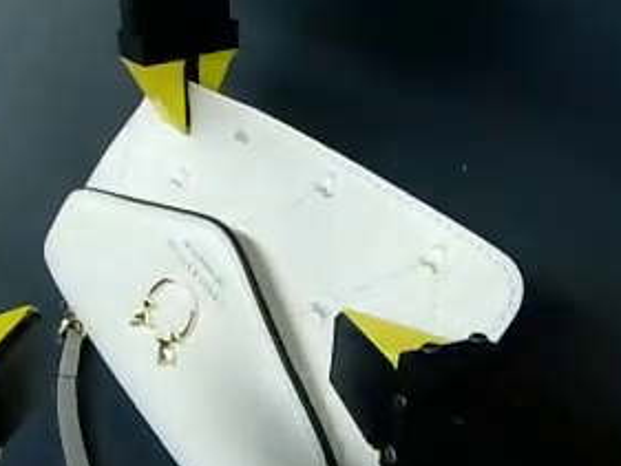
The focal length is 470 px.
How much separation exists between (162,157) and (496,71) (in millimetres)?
166

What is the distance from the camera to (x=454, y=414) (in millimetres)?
76

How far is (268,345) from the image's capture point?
0.541 feet

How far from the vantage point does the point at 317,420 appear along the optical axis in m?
0.160

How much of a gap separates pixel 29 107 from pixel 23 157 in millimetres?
57

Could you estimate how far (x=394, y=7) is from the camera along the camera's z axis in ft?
0.771

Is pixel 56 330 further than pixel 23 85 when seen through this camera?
No

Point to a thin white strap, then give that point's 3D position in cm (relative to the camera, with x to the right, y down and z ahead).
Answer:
(65, 436), at (-14.1, 13.4, 24.3)

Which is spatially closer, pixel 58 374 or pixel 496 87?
pixel 496 87

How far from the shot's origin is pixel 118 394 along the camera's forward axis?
246 millimetres

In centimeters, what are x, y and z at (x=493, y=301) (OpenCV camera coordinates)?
(5.2, 2.0, 12.5)

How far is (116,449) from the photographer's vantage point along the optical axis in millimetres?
236

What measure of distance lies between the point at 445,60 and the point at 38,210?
30.4cm

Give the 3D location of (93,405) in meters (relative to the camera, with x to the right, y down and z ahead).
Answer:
(-0.123, 0.110, 0.250)

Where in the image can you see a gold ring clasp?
(166, 321)

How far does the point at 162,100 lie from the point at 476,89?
0.148 metres

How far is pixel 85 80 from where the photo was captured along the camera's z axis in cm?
33.4

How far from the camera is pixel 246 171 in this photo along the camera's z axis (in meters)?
0.187
